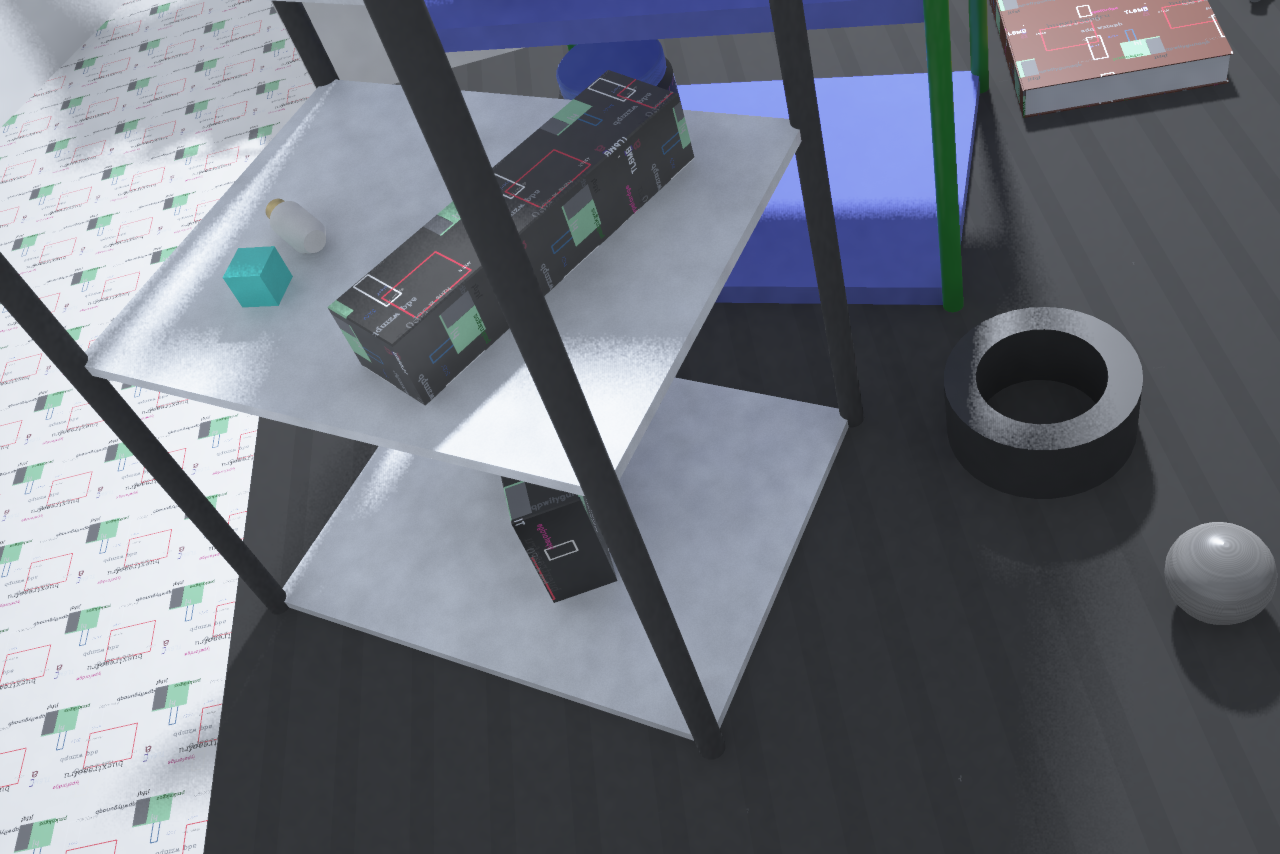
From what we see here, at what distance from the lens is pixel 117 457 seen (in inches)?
81.68

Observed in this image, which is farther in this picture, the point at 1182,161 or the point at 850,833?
the point at 1182,161

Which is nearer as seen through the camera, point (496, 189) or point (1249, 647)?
point (496, 189)

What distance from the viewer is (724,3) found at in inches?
28.51

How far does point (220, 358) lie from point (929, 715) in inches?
16.55

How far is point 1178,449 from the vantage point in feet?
2.449

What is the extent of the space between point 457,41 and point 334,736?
1.445ft

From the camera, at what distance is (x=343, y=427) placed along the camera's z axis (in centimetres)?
57.3

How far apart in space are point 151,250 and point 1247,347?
7.067 feet

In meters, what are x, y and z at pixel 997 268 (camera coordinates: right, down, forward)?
(0.253, -0.112, 0.875)

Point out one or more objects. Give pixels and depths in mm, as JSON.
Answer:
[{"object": "ball", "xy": [1220, 573], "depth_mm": 635}]

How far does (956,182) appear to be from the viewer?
775 millimetres

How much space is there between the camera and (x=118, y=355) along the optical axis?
25.44 inches

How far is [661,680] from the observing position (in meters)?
0.720

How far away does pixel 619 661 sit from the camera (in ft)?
2.409

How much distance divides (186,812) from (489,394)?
50.18 inches

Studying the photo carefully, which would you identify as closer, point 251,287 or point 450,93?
point 450,93

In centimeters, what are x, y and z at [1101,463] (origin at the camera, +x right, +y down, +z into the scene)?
(27.1, 2.1, 72.7)
